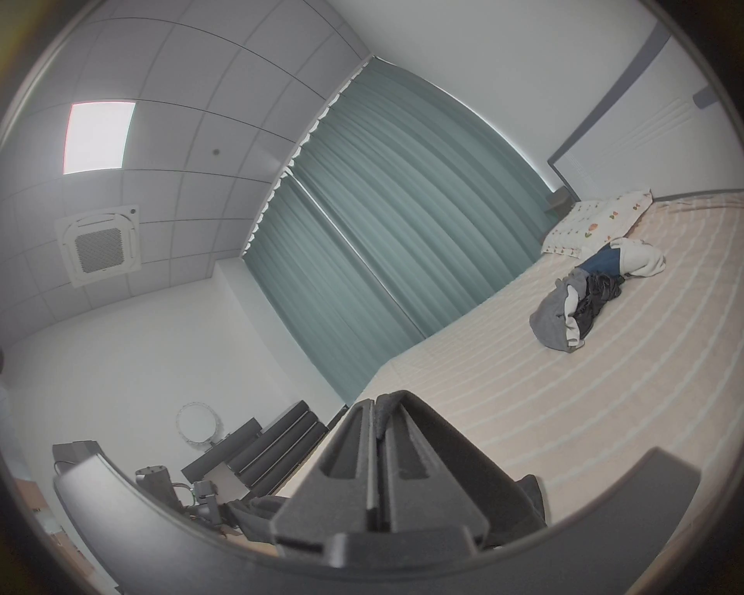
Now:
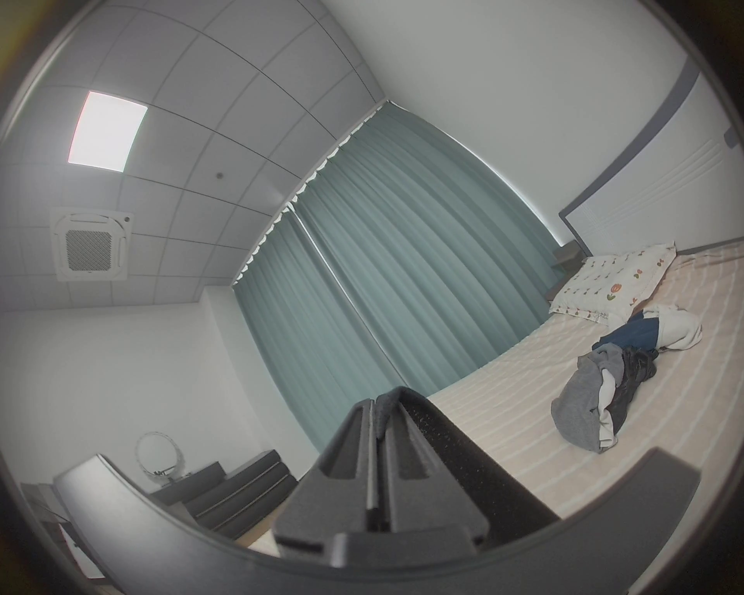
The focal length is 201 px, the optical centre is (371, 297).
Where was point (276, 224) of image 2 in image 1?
[276, 190]
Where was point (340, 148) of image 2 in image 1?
[330, 107]
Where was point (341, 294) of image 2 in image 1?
[349, 249]
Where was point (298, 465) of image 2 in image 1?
[325, 412]
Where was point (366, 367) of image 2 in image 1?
[377, 313]
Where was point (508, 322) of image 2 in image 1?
[503, 262]
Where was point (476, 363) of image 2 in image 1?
[475, 301]
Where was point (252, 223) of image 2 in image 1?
[253, 192]
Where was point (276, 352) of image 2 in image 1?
[293, 311]
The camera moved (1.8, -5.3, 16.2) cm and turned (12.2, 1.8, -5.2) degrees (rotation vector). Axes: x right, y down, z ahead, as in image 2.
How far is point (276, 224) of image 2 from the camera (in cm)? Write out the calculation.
In image 1: (276, 190)
Lens distortion: too large to triangulate
Estimated depth ≈ 236.9 cm
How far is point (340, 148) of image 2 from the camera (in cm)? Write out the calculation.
In image 1: (330, 107)
Lens distortion: too large to triangulate
Estimated depth ≈ 195.2 cm
